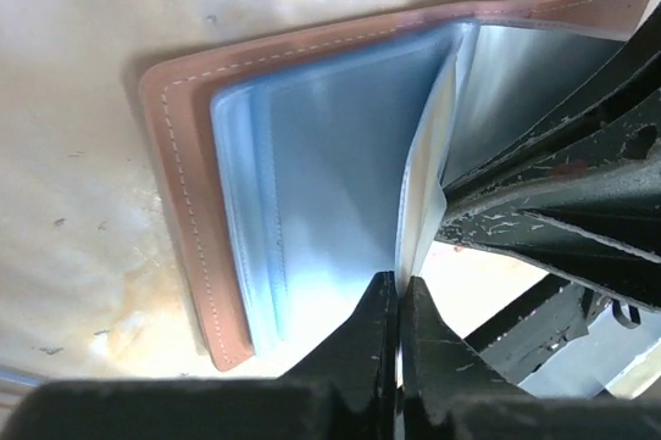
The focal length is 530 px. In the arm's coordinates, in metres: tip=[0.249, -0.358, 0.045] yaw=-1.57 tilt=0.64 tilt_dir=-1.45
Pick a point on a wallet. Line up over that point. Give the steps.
Wallet: at (318, 124)
Going straight down, the gripper lands at: (345, 232)
Gap right in the picture: about -0.006 m
Gap up in the picture: about 0.043 m
Picture right, in the arm's axes = (cos(yaw), sin(yaw)) = (cos(-1.57), sin(-1.57)) = (0.001, -1.000)
Picture up, in the arm's axes = (-sin(yaw), cos(yaw)) = (1.000, 0.001)
Move = gap right * picture right + gap up * picture up = -0.006 * (0.001, -1.000) + 0.043 * (1.000, 0.001) = (0.043, 0.006) m
New position = tip + move = (0.249, -0.358) + (0.043, 0.006) = (0.292, -0.352) m
Distance to move = sqrt(0.043^2 + 0.006^2) = 0.043 m
Lined up before the move (within 0.02 m)? 0.043 >= 0.02, so no
